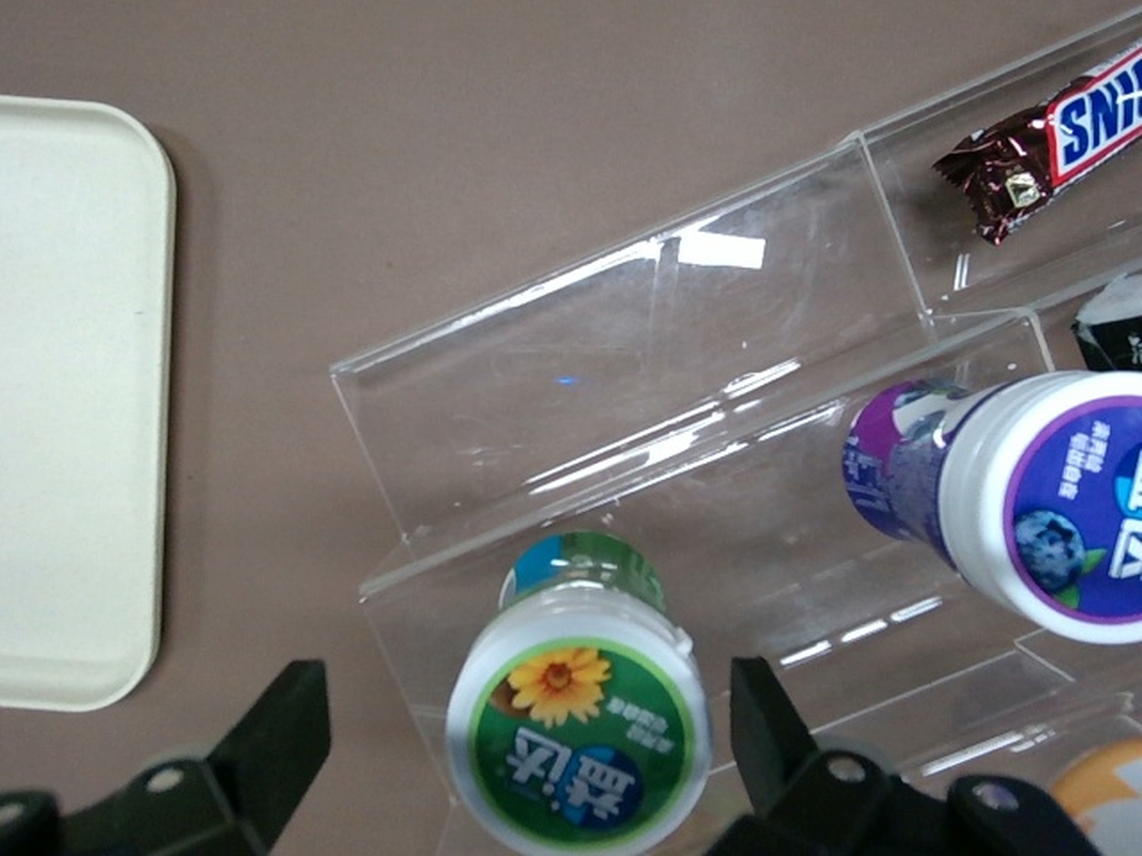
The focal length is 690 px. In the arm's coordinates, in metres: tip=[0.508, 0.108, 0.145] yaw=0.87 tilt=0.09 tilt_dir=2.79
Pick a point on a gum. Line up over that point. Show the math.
Gum: at (577, 742)
Where the gripper would land: (535, 665)
Offset right in the picture ~ 0.009 m
Offset up in the picture ~ -0.009 m
Picture right, in the arm's axes = (cos(yaw), sin(yaw)) = (cos(0.87), sin(0.87)) = (0.645, 0.764)
Picture up, in the arm's axes = (-sin(yaw), cos(yaw)) = (-0.764, 0.645)
Move = offset right * picture right + offset up * picture up = 0.009 * (0.645, 0.764) + (-0.009) * (-0.764, 0.645) = (0.013, 0.001) m
Target = tip + move = (0.508, 0.108) + (0.013, 0.001) = (0.521, 0.109) m
Distance to move = sqrt(0.013**2 + 0.001**2) = 0.013 m
Lined up before moving (within 0.02 m)? 0.013 < 0.02, so yes
